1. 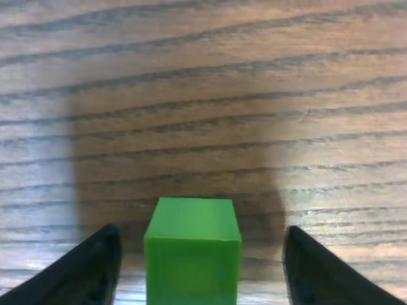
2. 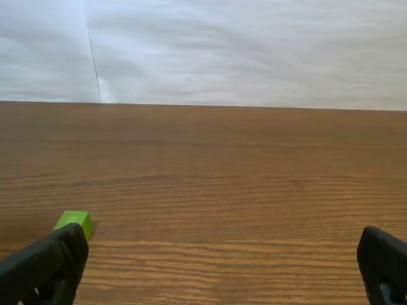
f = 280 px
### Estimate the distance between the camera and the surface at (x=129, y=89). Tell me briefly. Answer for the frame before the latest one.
About 9.9 cm.

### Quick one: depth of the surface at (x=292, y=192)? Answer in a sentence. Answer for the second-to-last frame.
It's roughly 10.5 cm from the lens.

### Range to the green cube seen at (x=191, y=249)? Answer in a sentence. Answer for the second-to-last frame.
The green cube seen at (x=191, y=249) sits about 7.7 cm away.

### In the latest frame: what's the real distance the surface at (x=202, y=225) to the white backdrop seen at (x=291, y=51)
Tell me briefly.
Estimated: 42.9 cm.

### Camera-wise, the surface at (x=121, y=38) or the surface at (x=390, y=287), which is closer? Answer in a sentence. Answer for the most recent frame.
The surface at (x=390, y=287) is nearer the lens.

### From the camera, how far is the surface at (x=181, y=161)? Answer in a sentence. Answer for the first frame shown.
Its depth is about 10.2 cm.

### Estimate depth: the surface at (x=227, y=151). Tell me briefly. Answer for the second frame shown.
About 47.7 cm from the camera.

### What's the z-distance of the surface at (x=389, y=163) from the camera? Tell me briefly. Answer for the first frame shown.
Roughly 10.2 cm.

